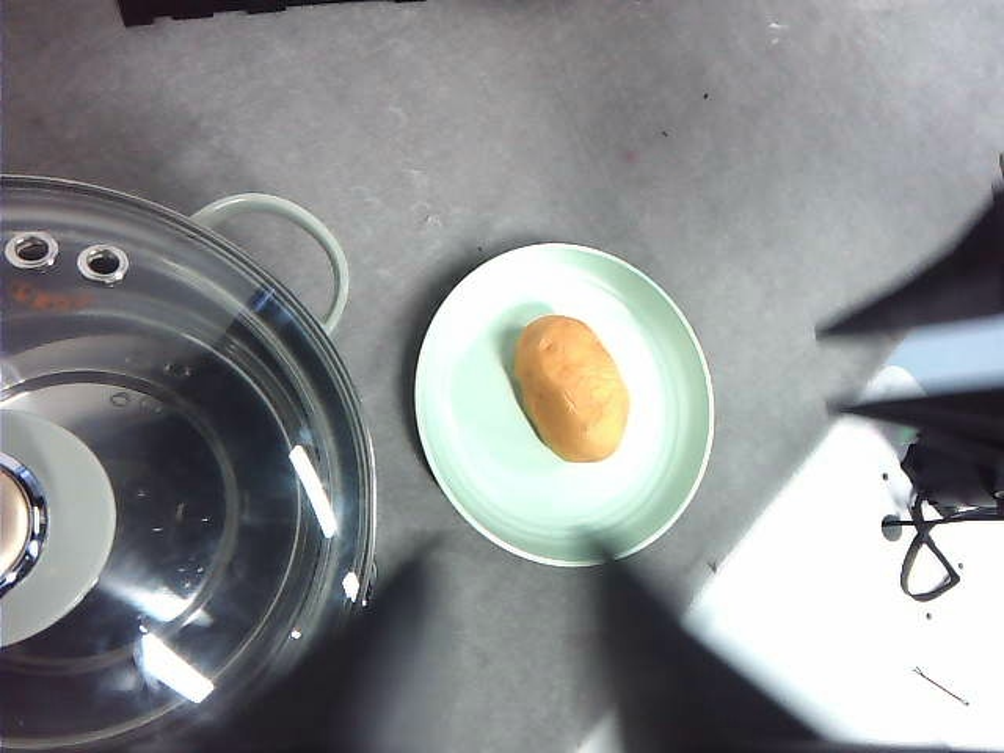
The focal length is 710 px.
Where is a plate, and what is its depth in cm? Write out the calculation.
Pixel: (472, 455)
Endpoints: (520, 247), (598, 528)
Size in pixels = √((598 − 520)² + (528 − 247)²) = 292 px
Actual size ≈ 18.7 cm
Distance from the camera = focal length × actual size / size in pixels = 710 × 18.7 / 292 = 45.5 cm
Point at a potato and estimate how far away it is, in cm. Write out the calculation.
Pixel: (573, 388)
Endpoints: (537, 320), (606, 459)
Size in pixels = √((606 − 537)² + (459 − 320)²) = 155 px
Actual size ≈ 9.4 cm
Distance from the camera = focal length × actual size / size in pixels = 710 × 9.4 / 155 = 43.1 cm
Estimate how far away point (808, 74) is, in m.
0.595
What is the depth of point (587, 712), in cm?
43.3
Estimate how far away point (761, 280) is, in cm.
54.2
